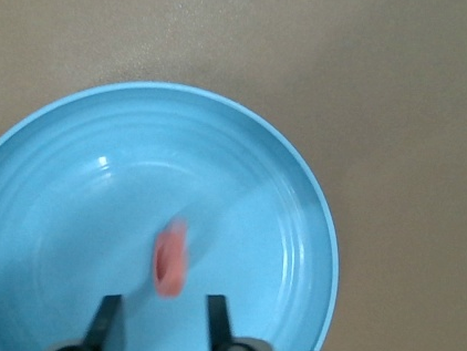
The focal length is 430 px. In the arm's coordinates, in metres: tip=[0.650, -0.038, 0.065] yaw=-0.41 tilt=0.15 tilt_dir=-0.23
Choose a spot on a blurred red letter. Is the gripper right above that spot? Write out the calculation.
Blurred red letter: at (169, 261)
Spot straight below the gripper: (153, 261)
Error right in the picture ≈ 0.008 m
Error up in the picture ≈ -0.001 m
Picture right, in the arm's axes = (cos(yaw), sin(yaw)) = (cos(-0.41), sin(-0.41)) = (0.917, -0.399)
Picture up, in the arm's axes = (-sin(yaw), cos(yaw)) = (0.399, 0.917)
Move = error right * picture right + error up * picture up = 0.008 * (0.917, -0.399) + (-0.001) * (0.399, 0.917) = (0.007, -0.004) m
Goal = tip + move = (0.650, -0.038) + (0.007, -0.004) = (0.657, -0.042) m
Length of the move = sqrt(0.007^2 + (-0.004)^2) = 0.008 m
Lined up (within 0.02 m)? 0.008 < 0.02, so yes
